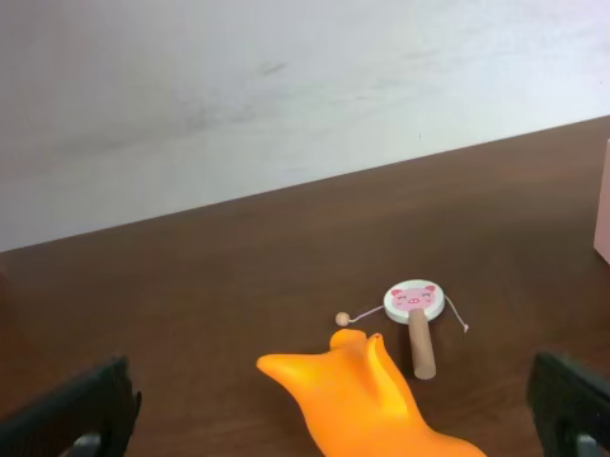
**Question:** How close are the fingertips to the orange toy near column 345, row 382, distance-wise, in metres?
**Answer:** 0.140

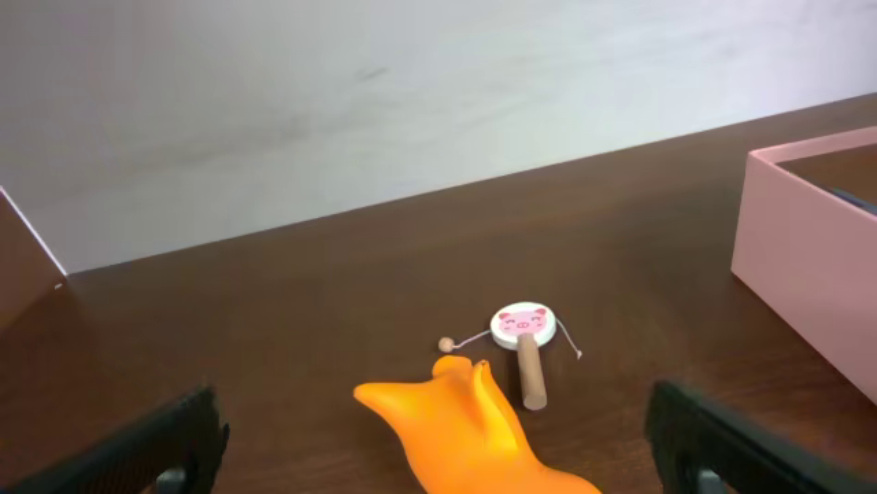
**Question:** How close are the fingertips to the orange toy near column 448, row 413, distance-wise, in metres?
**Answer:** 0.140

